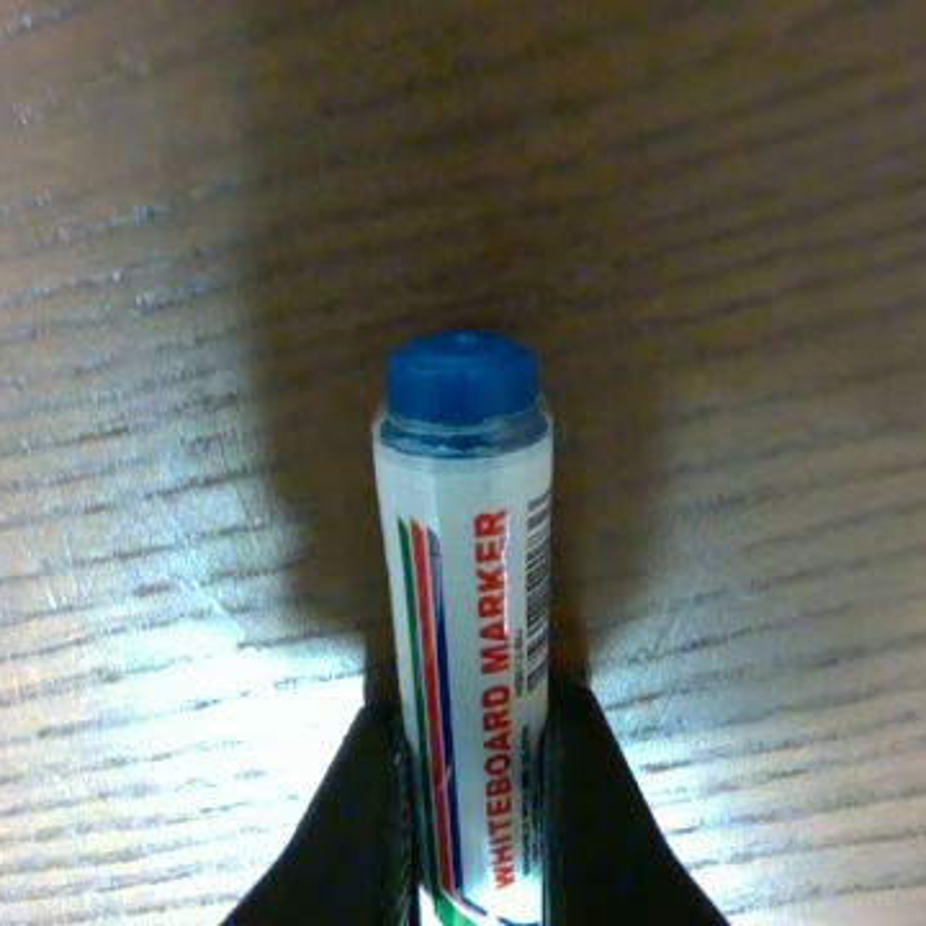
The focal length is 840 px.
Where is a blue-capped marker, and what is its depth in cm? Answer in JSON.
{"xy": [464, 423], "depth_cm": 6.8}
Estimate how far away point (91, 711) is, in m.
0.098
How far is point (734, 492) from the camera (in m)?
0.086
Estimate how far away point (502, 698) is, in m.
0.075
